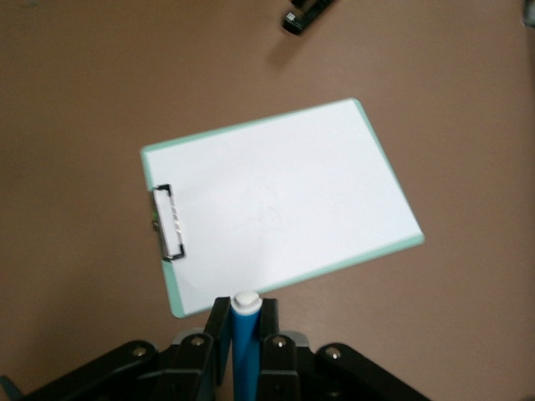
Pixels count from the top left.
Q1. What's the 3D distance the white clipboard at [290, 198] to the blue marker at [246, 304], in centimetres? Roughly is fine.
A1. roughly 26 cm

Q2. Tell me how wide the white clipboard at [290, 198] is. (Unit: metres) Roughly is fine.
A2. roughly 0.30 m

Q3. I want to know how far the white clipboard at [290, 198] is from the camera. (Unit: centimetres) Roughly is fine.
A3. roughly 41 cm

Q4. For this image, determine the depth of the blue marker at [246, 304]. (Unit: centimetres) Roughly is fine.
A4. roughly 15 cm

